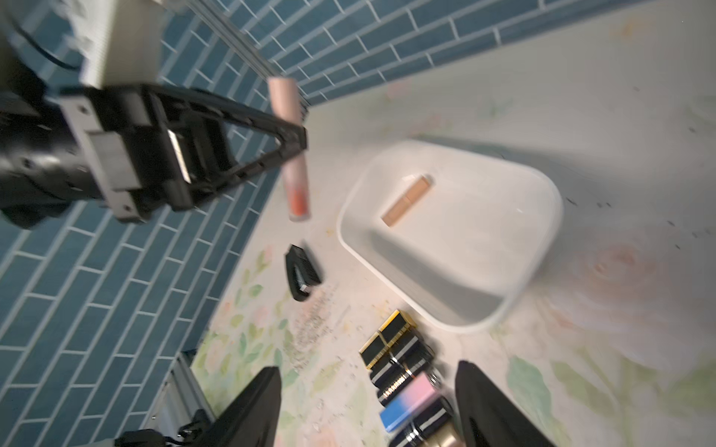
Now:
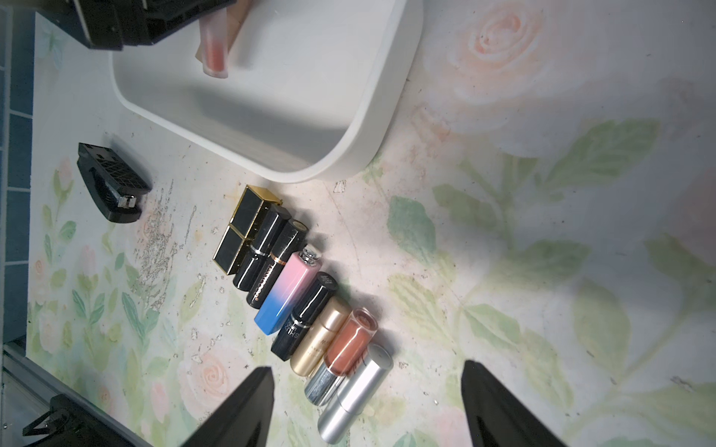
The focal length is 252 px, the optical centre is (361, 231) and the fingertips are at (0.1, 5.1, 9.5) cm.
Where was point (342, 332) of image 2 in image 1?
out of view
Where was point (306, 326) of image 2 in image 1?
[422, 439]
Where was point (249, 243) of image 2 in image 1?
[389, 350]
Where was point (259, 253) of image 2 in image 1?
[395, 361]
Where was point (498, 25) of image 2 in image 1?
[614, 257]
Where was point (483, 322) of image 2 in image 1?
out of view
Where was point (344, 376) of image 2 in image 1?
out of view
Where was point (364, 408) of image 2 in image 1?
out of view
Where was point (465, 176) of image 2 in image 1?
[583, 362]
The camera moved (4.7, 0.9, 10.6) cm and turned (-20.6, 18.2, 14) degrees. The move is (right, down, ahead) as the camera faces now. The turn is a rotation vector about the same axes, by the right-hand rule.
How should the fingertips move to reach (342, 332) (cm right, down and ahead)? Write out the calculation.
In image 1: out of view, so can't triangulate
Depth by eye ~ 18.7 cm
Right of the camera ~ -1.4 cm
Down from the camera ~ 7.0 cm
From the fingertips = (right, down, depth) - fingertips = (-1.4, 7.0, 18.7) - (0.1, 5.1, 9.5) = (-1.5, 1.9, 9.2) cm
Between the fingers? no
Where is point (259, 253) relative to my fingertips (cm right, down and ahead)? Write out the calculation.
In image 1: (395, 361)
Lens distortion: small
With the camera's turn undone = (395, 361) rotated by (20.6, -18.2, -14) degrees = (332, 259)
Parallax in x = 332 - 259 = 73 px
Pixels from centre = 332 - 361 = -29 px
Depth = (focal length * move right - pixels from centre * move ahead) / parallax = (252 * 4.7 - (-29) * 10.6) / 73 = (1184.4 - (-307.4)) / 73 = 1491.8 / 73 = 20.4 cm
Right of the camera = (x - centre x) * depth / focal length = (259 - 361) * 20.4 / 252 = -8.3 cm
Down from the camera = (y - centre y) * depth / focal length = (253 - 231) * 20.4 / 252 = 1.8 cm
From the fingertips = (right, down, depth) - fingertips = (-8.3, 1.8, 20.4) - (0.1, 5.1, 9.5) = (-8.4, -3.3, 10.9) cm
Between the fingers? no
